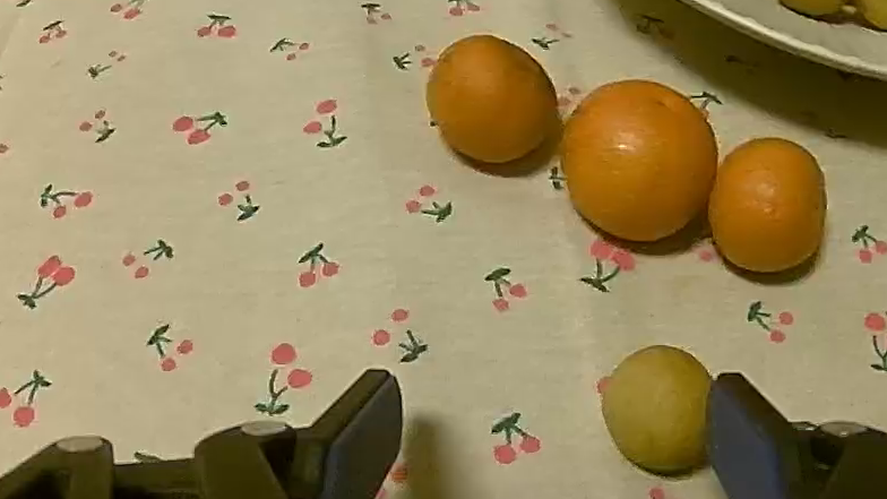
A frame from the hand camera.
### Depth to the yellowish-brown fruit at 493,102, please. Measure in millimeters. Tell me briefly.
The estimated depth of the yellowish-brown fruit at 493,102 from the camera is 221 mm.

### Judging by the image, how wide do you think the yellowish-brown fruit at 493,102 is? Measure in millimeters. Tell me briefly.
The span of the yellowish-brown fruit at 493,102 from edge to edge is 33 mm.

